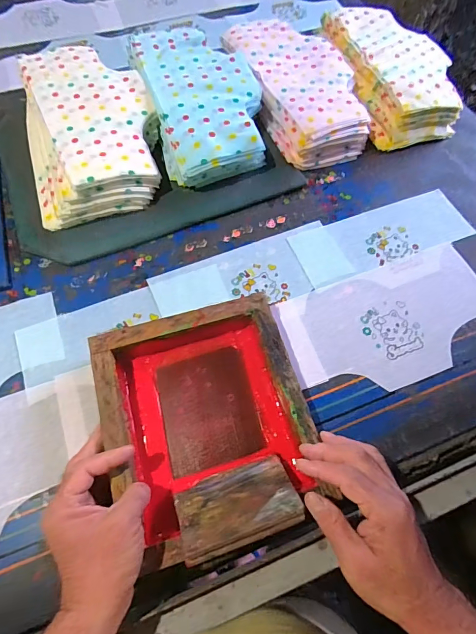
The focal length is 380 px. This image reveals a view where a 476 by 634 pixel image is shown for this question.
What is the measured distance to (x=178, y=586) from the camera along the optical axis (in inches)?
15.32

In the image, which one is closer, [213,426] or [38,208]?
[213,426]

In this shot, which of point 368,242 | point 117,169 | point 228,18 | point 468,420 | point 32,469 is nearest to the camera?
point 32,469

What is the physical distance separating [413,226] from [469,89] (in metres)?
1.75

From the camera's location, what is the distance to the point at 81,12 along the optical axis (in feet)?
2.95

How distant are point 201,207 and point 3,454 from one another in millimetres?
430

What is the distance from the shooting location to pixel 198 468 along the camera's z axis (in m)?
0.44

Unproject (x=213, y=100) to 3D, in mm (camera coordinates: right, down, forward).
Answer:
(-39, -344, 601)

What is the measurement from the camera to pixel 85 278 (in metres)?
0.55

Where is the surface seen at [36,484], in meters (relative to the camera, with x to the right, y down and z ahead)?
(-0.229, 0.190, 0.430)

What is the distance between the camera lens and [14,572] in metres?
0.40

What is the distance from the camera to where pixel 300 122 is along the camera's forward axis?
617 millimetres

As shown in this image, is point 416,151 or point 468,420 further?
point 416,151

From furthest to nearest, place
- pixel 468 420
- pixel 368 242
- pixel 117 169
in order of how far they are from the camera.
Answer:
pixel 368 242 → pixel 117 169 → pixel 468 420

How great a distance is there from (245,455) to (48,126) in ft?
1.84

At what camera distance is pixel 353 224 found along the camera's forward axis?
1.993 feet

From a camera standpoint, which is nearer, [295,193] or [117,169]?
[117,169]

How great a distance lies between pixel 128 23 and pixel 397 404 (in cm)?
101.1

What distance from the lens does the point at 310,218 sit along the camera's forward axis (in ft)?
2.01

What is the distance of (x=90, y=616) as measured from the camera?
0.30 m

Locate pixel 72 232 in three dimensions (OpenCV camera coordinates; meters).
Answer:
(-0.252, -0.128, 0.575)

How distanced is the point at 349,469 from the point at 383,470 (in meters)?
0.04

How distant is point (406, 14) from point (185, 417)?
2.13 m
